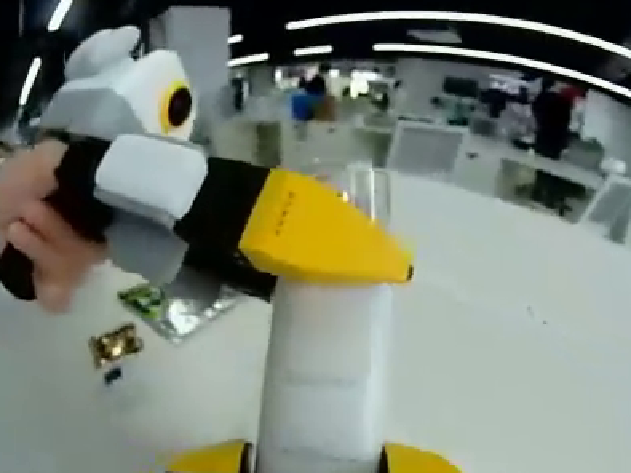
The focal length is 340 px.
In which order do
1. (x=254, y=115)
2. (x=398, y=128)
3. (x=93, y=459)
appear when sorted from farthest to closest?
1. (x=254, y=115)
2. (x=398, y=128)
3. (x=93, y=459)

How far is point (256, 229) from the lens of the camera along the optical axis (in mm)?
90

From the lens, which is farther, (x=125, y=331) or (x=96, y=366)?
(x=125, y=331)

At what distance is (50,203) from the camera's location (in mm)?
107

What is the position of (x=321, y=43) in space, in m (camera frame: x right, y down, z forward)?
(0.093, -2.896, 4.464)

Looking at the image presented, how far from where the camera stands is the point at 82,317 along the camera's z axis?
1.198 ft

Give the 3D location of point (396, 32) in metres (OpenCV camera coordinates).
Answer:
(1.123, -2.938, 4.082)

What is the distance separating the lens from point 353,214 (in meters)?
0.097

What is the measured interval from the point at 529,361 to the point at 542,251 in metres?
0.360

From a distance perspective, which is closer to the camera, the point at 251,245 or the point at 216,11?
the point at 251,245

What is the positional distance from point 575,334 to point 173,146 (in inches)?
18.91

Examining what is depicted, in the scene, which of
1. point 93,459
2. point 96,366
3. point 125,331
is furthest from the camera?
point 125,331

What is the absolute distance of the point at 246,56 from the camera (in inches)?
186.12

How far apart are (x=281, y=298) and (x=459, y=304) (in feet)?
1.194

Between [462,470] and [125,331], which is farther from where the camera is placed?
[125,331]

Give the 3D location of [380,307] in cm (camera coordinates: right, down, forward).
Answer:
(2.1, 2.2, 10.4)

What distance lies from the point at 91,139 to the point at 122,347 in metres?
0.295

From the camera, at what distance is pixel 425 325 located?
366 mm

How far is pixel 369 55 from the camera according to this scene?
4.369 m

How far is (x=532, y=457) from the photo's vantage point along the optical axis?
193 mm

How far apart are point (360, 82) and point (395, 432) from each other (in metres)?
4.986

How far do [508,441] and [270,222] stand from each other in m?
0.275

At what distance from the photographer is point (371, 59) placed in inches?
173.14
